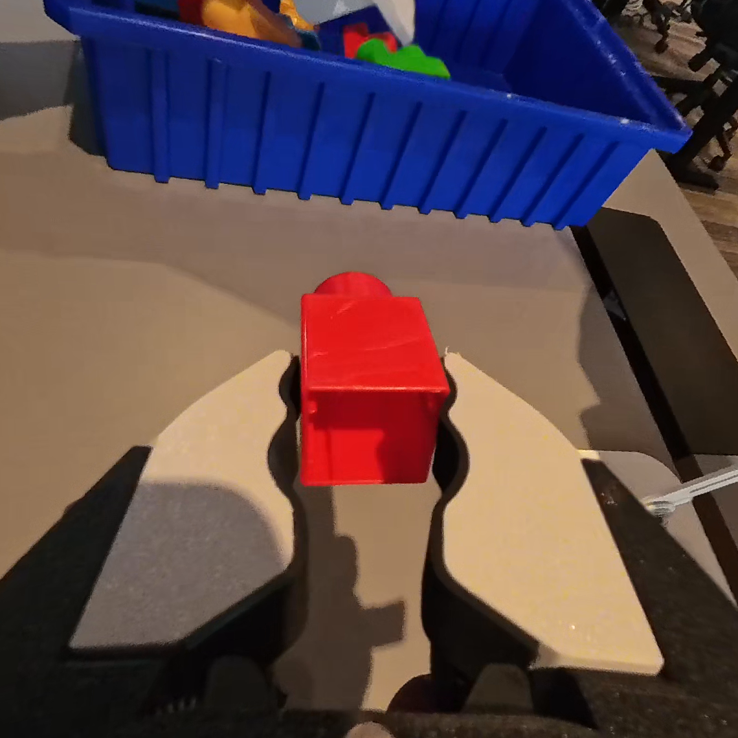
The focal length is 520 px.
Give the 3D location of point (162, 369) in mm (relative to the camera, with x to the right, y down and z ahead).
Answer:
(-109, 1, 272)

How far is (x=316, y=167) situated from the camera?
14.39 inches

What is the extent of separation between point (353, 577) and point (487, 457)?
0.172 m

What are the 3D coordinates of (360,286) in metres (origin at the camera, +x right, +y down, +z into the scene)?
(-0.003, -0.023, 0.150)

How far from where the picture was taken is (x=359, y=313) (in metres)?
0.131

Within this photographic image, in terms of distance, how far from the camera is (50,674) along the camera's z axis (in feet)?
0.188

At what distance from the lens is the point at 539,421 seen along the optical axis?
4.08 inches

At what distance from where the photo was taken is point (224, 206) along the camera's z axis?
13.95 inches

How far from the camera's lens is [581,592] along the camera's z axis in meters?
0.070

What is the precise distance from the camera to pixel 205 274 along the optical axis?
317 mm

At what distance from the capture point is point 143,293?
29.6 cm

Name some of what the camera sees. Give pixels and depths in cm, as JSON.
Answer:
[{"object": "red block", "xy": [366, 395], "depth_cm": 11.0}, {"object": "blue bin", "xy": [349, 147], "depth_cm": 35.6}]
